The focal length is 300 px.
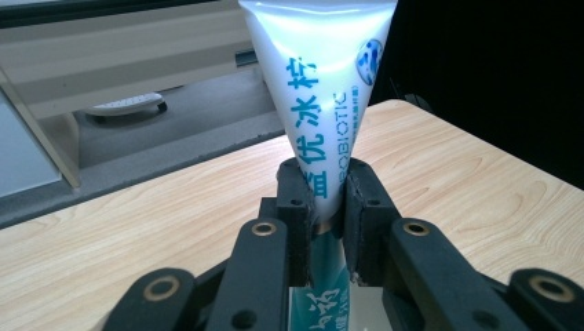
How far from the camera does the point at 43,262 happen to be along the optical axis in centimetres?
27.3

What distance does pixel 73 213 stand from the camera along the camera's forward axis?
32.0 cm

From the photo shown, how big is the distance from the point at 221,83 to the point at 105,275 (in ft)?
6.566

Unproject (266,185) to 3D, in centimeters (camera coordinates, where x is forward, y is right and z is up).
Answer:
(34.6, -3.0, -2.3)

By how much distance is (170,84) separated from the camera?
127.0cm

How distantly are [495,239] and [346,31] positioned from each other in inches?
11.32

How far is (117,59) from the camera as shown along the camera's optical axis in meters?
1.123

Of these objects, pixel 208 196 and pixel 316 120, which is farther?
pixel 208 196

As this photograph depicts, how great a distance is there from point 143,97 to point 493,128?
178.3 centimetres

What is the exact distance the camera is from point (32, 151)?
1.119 meters

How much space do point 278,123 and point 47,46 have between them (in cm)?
101.5

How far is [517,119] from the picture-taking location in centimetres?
115.2

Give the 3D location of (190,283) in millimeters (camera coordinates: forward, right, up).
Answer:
(58, -20, -23)

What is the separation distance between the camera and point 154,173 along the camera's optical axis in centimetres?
135.1

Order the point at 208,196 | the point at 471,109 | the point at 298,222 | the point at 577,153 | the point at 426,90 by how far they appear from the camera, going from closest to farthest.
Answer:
1. the point at 298,222
2. the point at 208,196
3. the point at 577,153
4. the point at 471,109
5. the point at 426,90

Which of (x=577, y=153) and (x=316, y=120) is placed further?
(x=577, y=153)

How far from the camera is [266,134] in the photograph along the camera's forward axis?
157.4 cm
